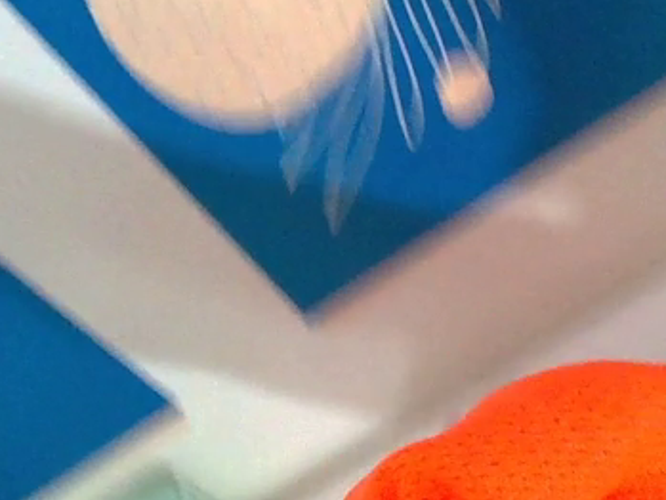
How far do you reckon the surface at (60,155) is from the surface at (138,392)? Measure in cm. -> 19.3 cm.
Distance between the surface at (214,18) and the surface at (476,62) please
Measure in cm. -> 16.3 cm.
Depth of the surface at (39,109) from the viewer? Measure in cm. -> 46.7 cm.
